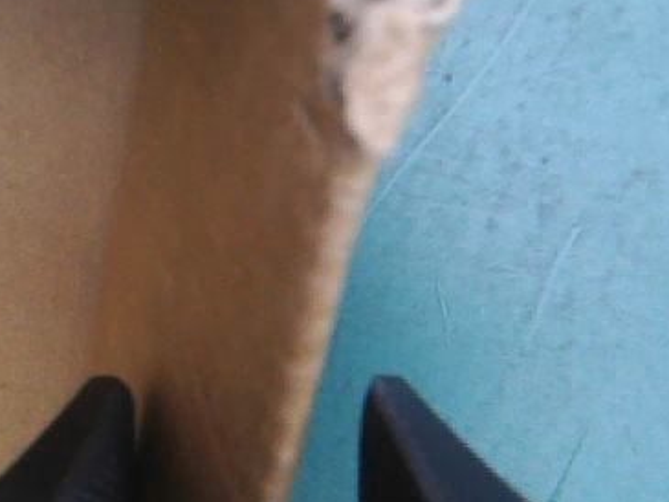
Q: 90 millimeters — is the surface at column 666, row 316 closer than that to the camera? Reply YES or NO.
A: NO.
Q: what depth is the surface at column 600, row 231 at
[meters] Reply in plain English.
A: Relative to the camera, the surface at column 600, row 231 sits at a depth of 0.232 meters.
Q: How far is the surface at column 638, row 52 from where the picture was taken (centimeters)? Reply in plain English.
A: The surface at column 638, row 52 has a depth from the camera of 23.1 centimeters.
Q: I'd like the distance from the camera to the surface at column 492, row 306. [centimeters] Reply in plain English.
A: The depth of the surface at column 492, row 306 is 23.2 centimeters.
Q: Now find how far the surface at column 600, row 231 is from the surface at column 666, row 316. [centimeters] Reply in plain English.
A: The distance of the surface at column 666, row 316 from the surface at column 600, row 231 is about 2.5 centimeters.
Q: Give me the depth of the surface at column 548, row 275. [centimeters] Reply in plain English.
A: The camera sees the surface at column 548, row 275 at a depth of 23.2 centimeters.
